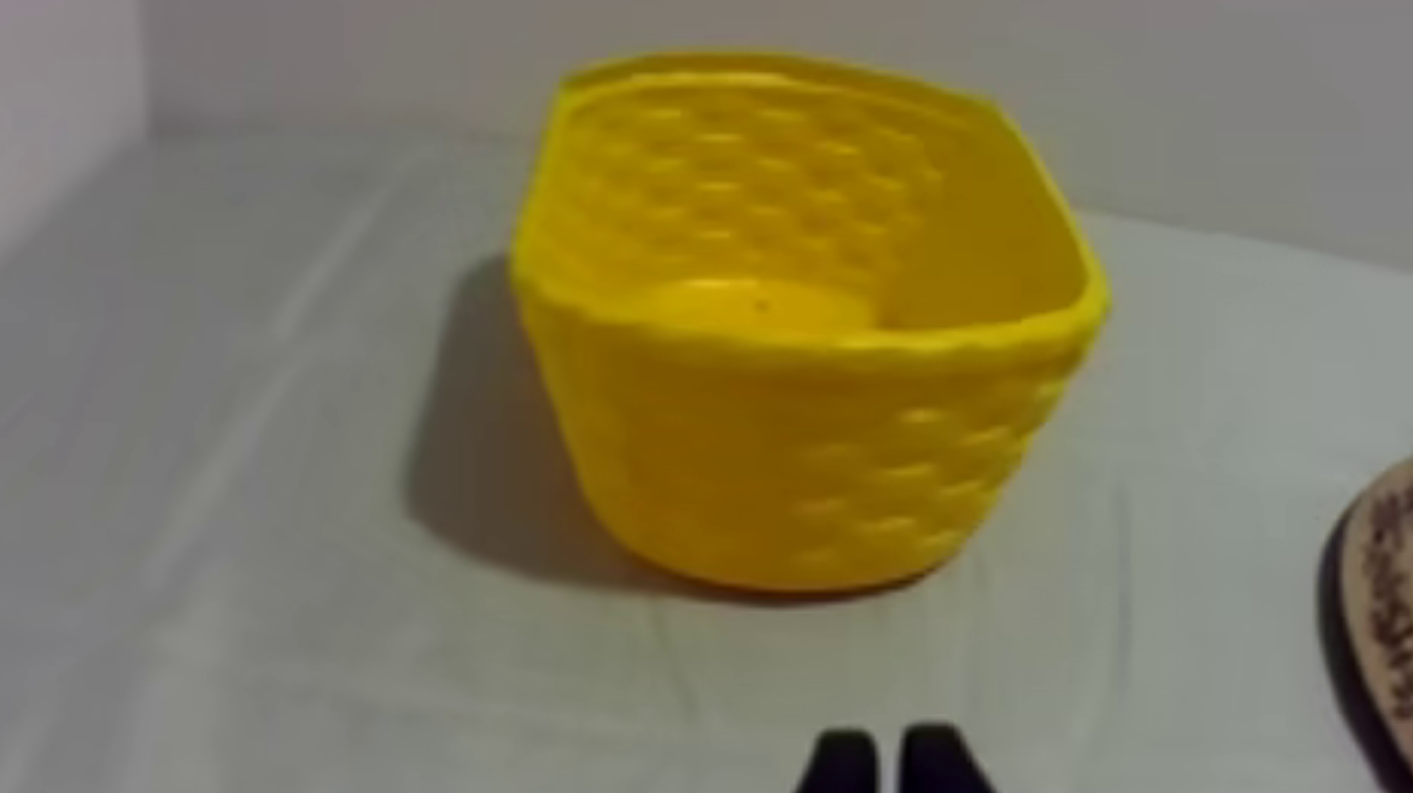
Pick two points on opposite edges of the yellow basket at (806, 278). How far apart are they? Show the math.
Real span ≈ 17.0 cm
Edges: (515, 268), (1062, 383)
Span in the image = sqrt((1062 - 515)^2 + (383 - 268)^2) = 559 px
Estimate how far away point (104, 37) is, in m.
0.556
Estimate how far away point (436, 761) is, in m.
0.331
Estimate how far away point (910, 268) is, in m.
0.532
